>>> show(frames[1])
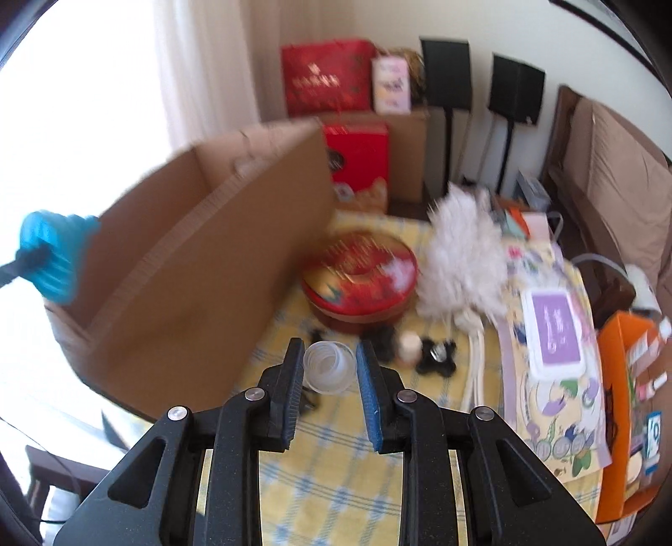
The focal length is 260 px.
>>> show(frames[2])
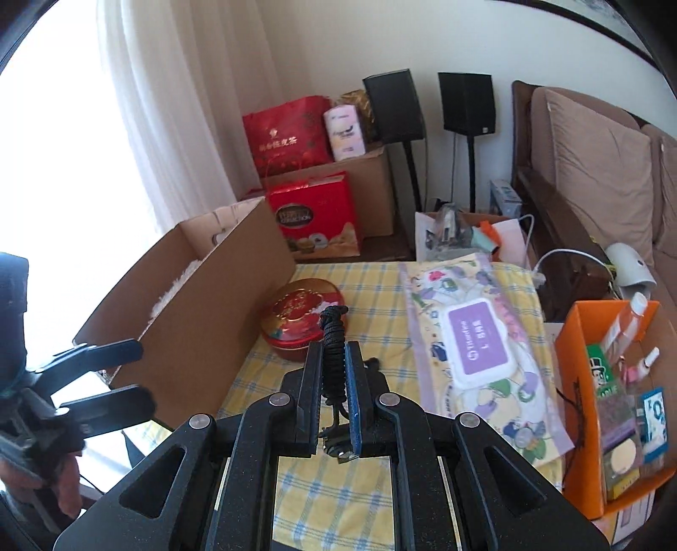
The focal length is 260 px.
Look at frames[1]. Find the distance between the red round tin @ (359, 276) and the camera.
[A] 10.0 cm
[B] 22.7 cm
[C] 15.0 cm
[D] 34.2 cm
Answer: [B]
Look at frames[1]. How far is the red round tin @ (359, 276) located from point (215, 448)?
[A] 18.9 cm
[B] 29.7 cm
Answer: [A]
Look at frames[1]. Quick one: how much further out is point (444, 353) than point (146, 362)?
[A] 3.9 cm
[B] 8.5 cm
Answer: [B]
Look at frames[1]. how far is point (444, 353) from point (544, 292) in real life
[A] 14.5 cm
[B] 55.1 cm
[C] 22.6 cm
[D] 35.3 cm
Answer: [A]
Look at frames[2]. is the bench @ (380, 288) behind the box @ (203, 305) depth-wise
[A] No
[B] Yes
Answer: [B]
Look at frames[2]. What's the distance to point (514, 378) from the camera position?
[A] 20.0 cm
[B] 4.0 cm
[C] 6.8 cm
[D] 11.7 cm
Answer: [A]
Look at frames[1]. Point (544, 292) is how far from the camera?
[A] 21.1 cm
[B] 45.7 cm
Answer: [A]
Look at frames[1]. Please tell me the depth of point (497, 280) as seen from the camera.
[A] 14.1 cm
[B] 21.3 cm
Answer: [B]
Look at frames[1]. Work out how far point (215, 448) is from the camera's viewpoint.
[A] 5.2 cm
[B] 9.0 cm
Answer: [A]
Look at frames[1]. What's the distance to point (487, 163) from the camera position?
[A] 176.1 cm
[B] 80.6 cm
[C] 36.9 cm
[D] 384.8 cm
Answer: [B]
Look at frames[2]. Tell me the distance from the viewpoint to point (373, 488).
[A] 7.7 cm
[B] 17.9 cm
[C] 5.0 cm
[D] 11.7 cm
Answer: [B]
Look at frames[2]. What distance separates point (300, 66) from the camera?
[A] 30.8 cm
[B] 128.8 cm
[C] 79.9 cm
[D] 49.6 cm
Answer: [C]
